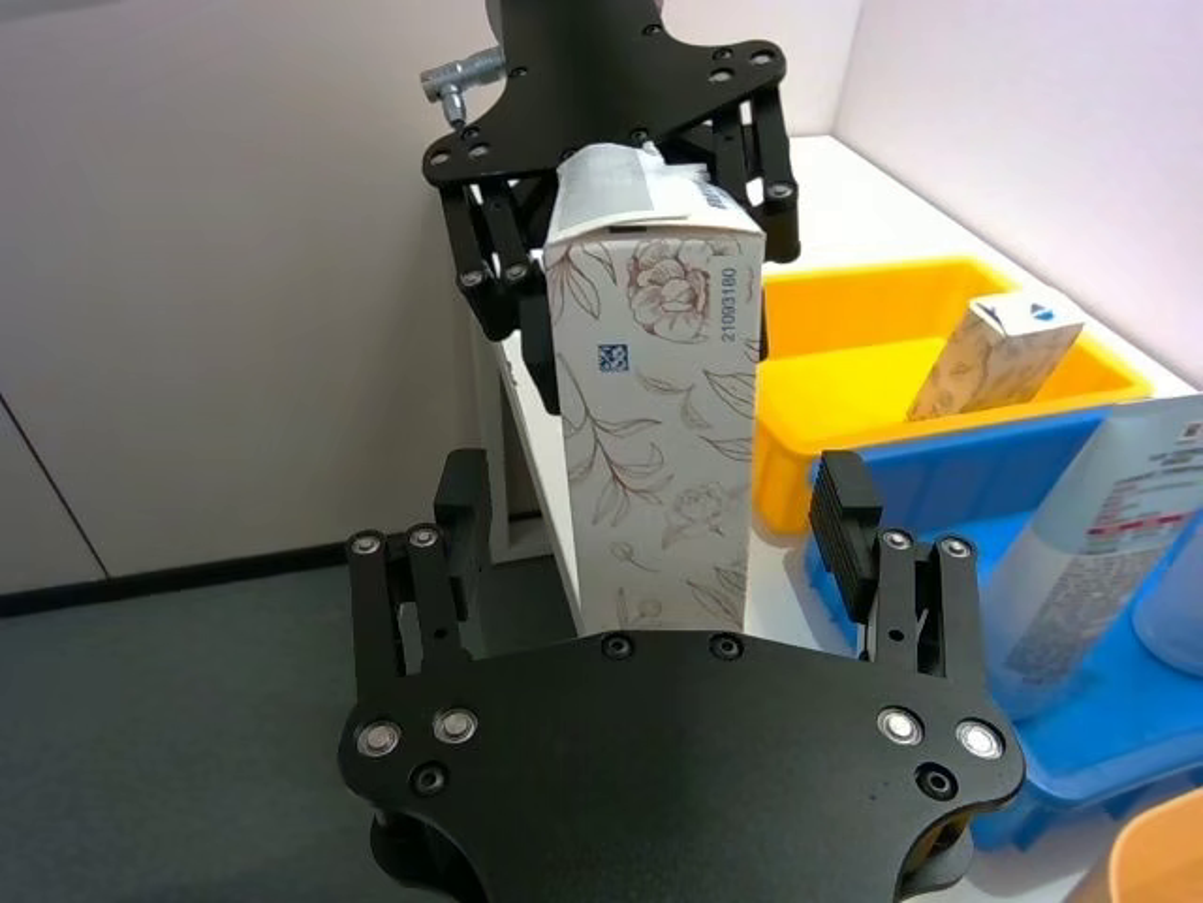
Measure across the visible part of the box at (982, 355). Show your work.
Actual size ≈ 6.4 cm
Opposite edges: (950, 335), (1038, 389)
Size in the image = √((1038 − 950)² + (389 − 335)²) = 103 px
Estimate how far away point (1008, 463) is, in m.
0.42
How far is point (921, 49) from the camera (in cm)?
76.1
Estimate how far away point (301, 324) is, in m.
0.99
